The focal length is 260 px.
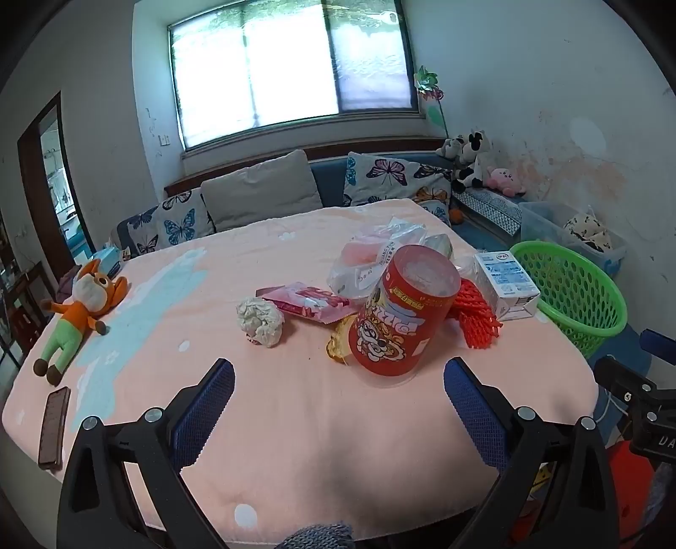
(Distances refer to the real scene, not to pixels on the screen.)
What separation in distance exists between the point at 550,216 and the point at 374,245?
108.0 centimetres

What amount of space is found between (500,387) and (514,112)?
4.548 feet

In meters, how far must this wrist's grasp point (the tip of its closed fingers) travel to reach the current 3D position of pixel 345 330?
0.147

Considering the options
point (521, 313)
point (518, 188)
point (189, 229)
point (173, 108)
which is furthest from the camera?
point (173, 108)

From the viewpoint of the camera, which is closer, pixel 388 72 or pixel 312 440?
pixel 312 440

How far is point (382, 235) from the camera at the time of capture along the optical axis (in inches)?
11.23

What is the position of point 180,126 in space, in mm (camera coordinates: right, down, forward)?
(-1346, -1369, 1597)

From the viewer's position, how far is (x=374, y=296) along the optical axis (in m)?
0.205

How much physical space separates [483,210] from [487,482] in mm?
1256

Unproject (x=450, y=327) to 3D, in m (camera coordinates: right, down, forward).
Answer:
(0.134, 0.049, 0.288)

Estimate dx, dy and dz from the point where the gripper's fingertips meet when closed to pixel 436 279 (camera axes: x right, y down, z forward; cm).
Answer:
(6.9, -4.0, 4.3)

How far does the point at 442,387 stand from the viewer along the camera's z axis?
0.225 m

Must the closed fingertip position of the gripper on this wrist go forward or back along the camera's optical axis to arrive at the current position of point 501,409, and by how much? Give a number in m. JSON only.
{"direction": "back", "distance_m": 0.064}

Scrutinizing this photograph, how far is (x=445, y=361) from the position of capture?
0.820 feet

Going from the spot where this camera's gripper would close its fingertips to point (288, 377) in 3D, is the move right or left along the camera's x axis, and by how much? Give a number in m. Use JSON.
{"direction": "left", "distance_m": 0.052}

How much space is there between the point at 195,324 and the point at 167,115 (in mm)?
2066

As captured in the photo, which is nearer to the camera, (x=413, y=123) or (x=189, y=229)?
(x=189, y=229)

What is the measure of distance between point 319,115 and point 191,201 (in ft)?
4.188

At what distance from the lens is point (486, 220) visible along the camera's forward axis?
1.099 m

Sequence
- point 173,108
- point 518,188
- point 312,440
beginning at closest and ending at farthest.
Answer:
1. point 312,440
2. point 518,188
3. point 173,108

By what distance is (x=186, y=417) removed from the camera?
65 mm

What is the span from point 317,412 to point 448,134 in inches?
76.47

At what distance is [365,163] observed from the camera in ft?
4.058

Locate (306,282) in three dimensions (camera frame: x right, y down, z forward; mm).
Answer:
(-50, -7, 407)

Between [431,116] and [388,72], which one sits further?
[388,72]

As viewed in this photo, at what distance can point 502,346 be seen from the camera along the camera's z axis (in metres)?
0.248

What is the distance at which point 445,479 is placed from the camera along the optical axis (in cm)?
15.0
